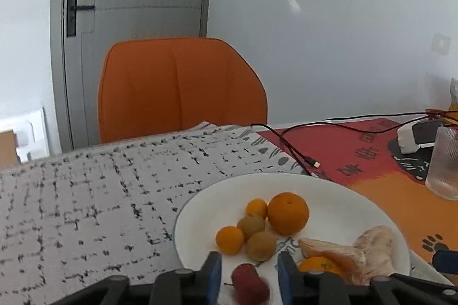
Is the breadth of the small yellow-brown round fruit at column 259, row 248 smaller than 6 centimetres?

Yes

the depth at the white plate at column 339, row 213? Use cm.

31.4 centimetres

